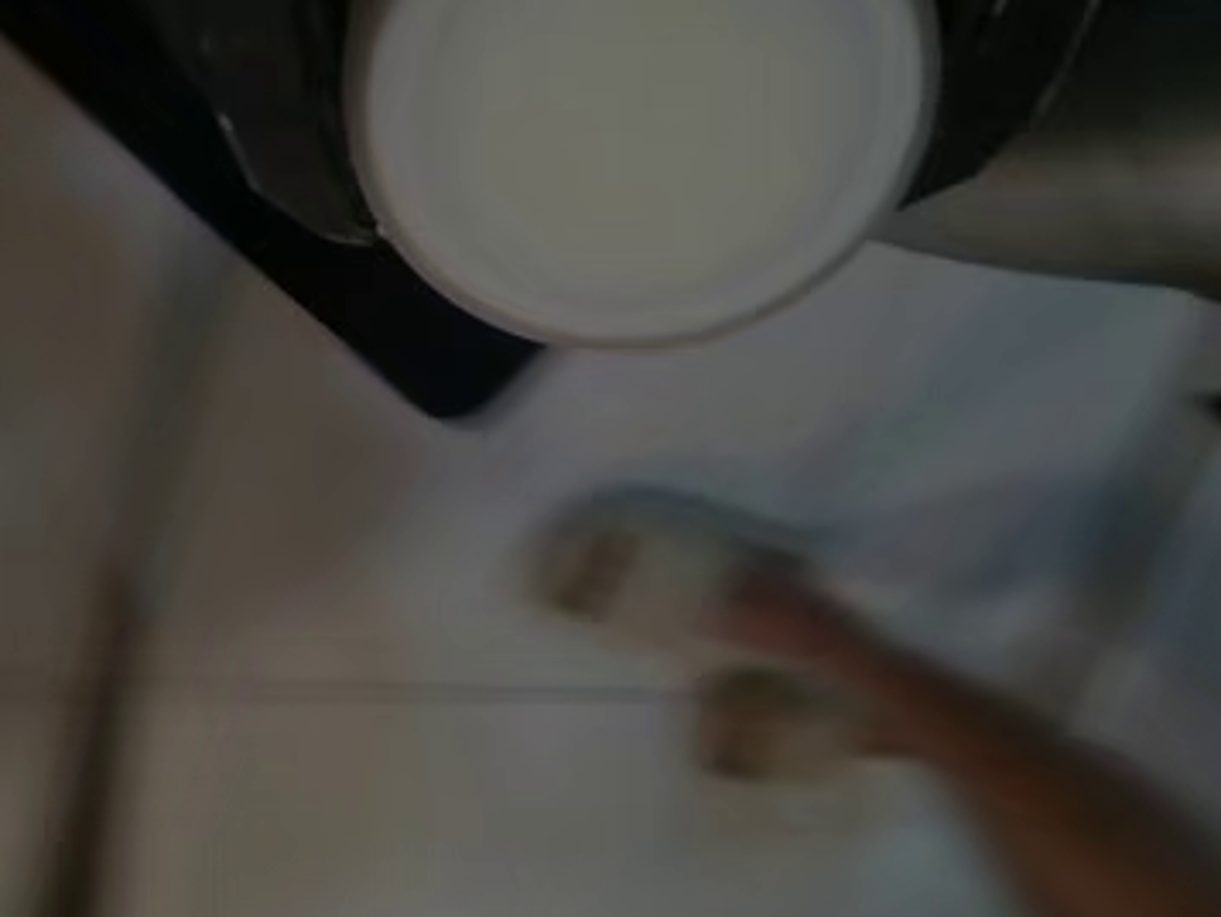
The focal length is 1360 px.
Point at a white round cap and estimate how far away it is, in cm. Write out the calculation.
Pixel: (644, 73)
Opposite edges: (350, 92), (928, 92)
Size in pixels = 928 - 350 = 578 px
True size ~ 3.3 cm
Distance from the camera = focal length * true size / size in pixels = 1360 * 3.3 / 578 = 7.8 cm
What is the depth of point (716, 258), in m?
0.087
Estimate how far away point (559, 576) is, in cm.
99.4
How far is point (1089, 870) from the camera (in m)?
0.879
